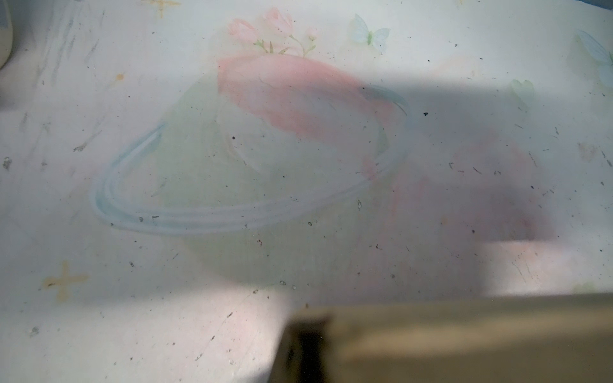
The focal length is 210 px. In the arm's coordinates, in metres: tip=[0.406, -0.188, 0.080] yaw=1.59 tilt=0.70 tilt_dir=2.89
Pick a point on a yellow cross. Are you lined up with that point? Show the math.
Yellow cross: at (64, 280)
Spot straight below the gripper: (275, 301)
Gap right in the picture: about -0.140 m
Gap up in the picture: about 0.019 m
Picture right, in the arm's axes = (cos(yaw), sin(yaw)) = (cos(1.59), sin(1.59)) = (-0.019, 1.000)
Picture up, in the arm's axes = (-sin(yaw), cos(yaw)) = (-1.000, -0.019)
Move = gap right * picture right + gap up * picture up = -0.140 * (-0.019, 1.000) + 0.019 * (-1.000, -0.019) = (-0.016, -0.140) m
New position = tip + move = (0.406, -0.188) + (-0.016, -0.140) = (0.390, -0.328) m
Length of the move = sqrt((-0.016)^2 + (-0.140)^2) = 0.141 m
Lined up (within 0.02 m)? 0.141 >= 0.02, so no
